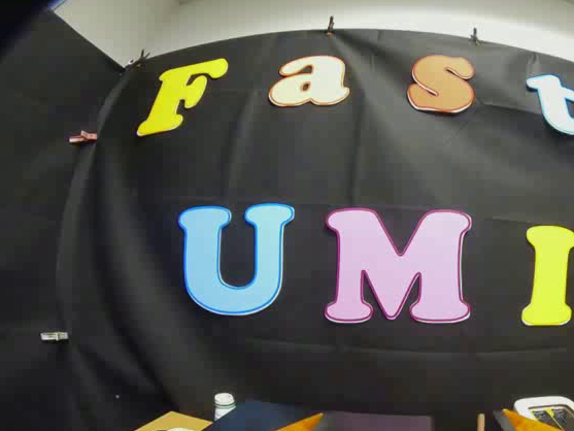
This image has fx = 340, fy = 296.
(1) Tell me the distance from the camera to the spot at x=357, y=306. Use a full sentence.
Solution: The depth of the spot at x=357, y=306 is 79 cm.
(2) Depth reading at the spot at x=547, y=87? Use a full sentence.
Solution: By my estimate, the spot at x=547, y=87 is 88 cm from the camera.
(3) Check whether the distance from the camera to the spot at x=313, y=201 is below 200 cm. (yes/no)
Solution: Yes
(4) What depth does the camera see the spot at x=442, y=236 at? Use a full sentence.
Solution: The spot at x=442, y=236 sits 79 cm from the camera.
(5) What's the depth to the spot at x=246, y=347? Use a full sentence.
Solution: Looking through the camera, the spot at x=246, y=347 is about 83 cm away.
(6) Tell me how far into the scene the spot at x=200, y=101 sits, measured from the camera. Use a full sentence.
Solution: The camera depth at the spot at x=200, y=101 is 110 cm.
(7) From the camera, how far is the spot at x=529, y=400? Use a full sentence.
Solution: Measured from the camera, the spot at x=529, y=400 is 41 cm away.
(8) how far is it the spot at x=442, y=236 to the spot at x=200, y=101
Use a full sentence.
Solution: The Euclidean distance from the spot at x=442, y=236 to the spot at x=200, y=101 measures 94 cm.
